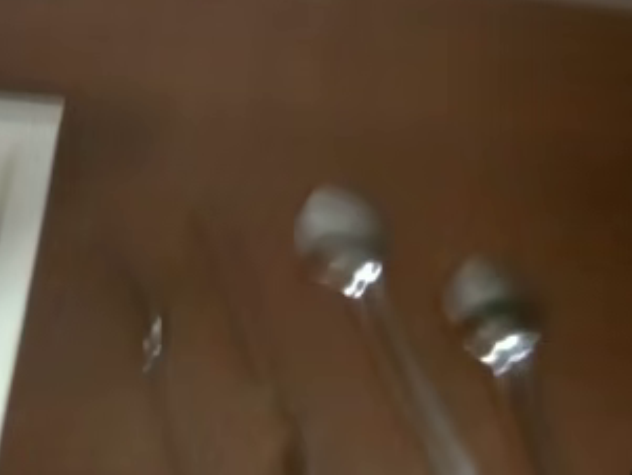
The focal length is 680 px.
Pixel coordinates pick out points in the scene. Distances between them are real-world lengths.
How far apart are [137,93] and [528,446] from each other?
0.319 metres

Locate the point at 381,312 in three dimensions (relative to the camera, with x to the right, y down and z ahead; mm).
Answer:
(38, 44, 404)

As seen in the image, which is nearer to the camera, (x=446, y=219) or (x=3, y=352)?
(x=3, y=352)

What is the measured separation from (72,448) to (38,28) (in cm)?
27.3

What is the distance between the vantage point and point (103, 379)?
356 mm

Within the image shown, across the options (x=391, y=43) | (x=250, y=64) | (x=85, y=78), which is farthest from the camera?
(x=391, y=43)

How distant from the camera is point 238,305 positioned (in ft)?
1.273

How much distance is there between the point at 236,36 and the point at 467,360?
264mm

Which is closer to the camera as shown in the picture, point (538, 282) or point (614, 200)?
point (538, 282)

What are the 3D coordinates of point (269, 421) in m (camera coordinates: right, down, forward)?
(-0.025, 0.099, 0.364)

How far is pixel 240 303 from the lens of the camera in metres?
0.389

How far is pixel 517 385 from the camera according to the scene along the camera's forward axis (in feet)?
1.318

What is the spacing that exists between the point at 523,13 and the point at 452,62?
85 millimetres

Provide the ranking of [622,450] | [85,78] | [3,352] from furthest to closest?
[85,78], [622,450], [3,352]

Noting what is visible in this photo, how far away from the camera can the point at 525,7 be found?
1.762 ft

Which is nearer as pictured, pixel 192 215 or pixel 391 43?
pixel 192 215

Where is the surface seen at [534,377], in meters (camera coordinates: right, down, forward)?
(0.129, 0.083, 0.406)

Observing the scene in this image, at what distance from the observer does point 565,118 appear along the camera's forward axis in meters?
0.497

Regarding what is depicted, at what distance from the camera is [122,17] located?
0.460 metres

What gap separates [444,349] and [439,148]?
0.462 feet

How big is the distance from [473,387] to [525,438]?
40 millimetres

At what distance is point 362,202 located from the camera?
43.4cm

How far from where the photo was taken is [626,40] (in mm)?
543
